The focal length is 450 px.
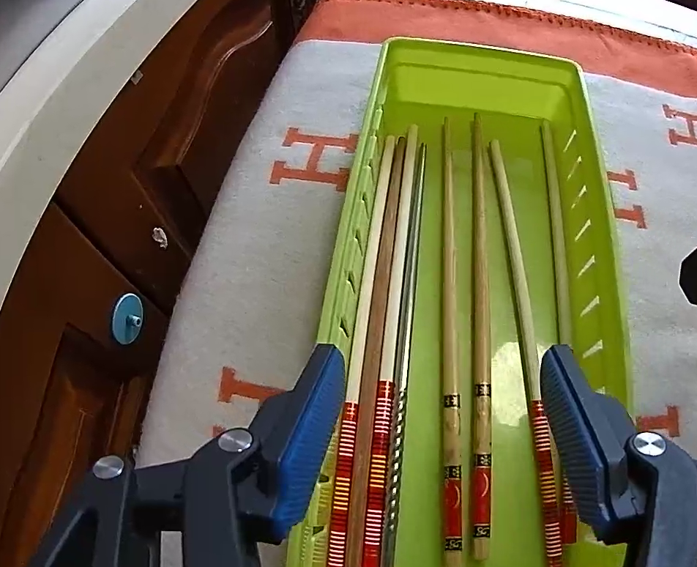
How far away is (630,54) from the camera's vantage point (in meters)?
0.290

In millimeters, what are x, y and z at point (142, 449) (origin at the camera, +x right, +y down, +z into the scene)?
(-104, 81, 194)

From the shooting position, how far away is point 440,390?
0.192m

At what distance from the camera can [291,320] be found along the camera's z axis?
215 mm

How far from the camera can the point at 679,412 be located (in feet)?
0.566

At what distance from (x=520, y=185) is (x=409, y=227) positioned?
0.231 ft

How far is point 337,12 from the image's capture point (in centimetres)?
32.9

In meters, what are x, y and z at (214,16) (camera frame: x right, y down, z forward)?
(-0.122, -0.214, 0.316)

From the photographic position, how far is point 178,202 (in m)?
0.351

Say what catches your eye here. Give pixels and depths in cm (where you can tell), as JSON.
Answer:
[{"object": "kitchen counter", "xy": [36, 155]}, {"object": "lime-green slotted tray", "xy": [482, 75], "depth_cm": 24.2}]

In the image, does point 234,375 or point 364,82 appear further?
point 364,82

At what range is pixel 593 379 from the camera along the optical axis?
0.546ft

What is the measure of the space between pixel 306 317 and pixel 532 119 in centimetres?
18.5

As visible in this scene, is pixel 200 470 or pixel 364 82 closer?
pixel 200 470

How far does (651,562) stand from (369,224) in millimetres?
197

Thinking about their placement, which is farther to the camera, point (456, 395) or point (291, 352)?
point (291, 352)

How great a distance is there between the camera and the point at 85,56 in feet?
0.592

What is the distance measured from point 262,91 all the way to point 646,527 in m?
0.485
